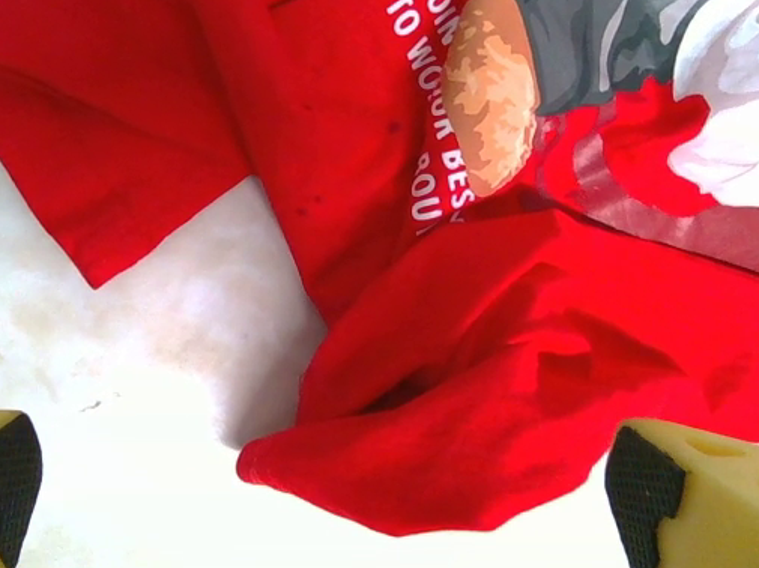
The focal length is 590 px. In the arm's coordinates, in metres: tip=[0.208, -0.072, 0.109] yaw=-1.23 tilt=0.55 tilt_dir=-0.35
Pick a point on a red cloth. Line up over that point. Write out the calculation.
Red cloth: at (172, 47)
Going straight down, the gripper lands at: (207, 327)
Offset right in the picture ~ -0.011 m
Offset up in the picture ~ 0.085 m
Picture right, in the arm's axes = (cos(yaw), sin(yaw)) = (cos(-1.23), sin(-1.23)) = (0.334, -0.942)
Picture up, in the arm's axes = (-sin(yaw), cos(yaw)) = (0.942, 0.334)
Move = offset right * picture right + offset up * picture up = -0.011 * (0.334, -0.942) + 0.085 * (0.942, 0.334) = (0.076, 0.039) m
New position = tip + move = (0.208, -0.072) + (0.076, 0.039) = (0.284, -0.033) m
Length of the move = sqrt(0.076**2 + 0.039**2) = 0.085 m
Lined up to begin with (within 0.02 m)? 0.085 >= 0.02, so no
